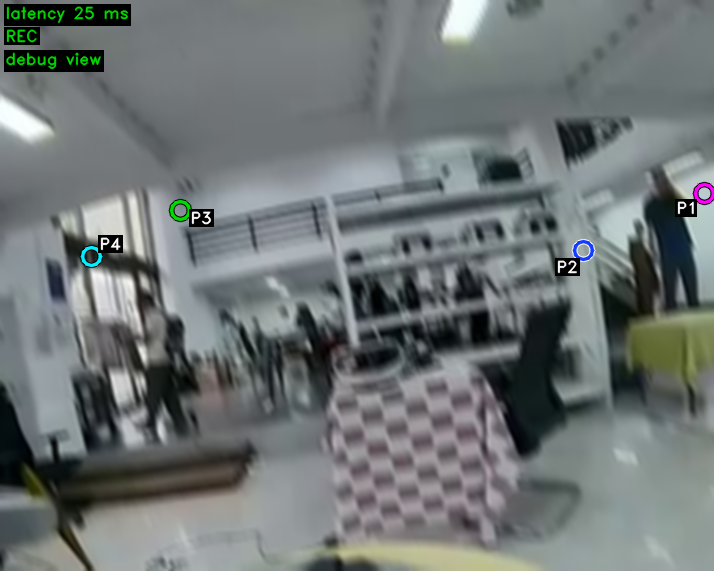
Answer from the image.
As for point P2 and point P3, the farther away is point P3.
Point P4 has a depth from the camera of 4.34 metres.
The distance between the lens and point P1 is 4.43 metres.
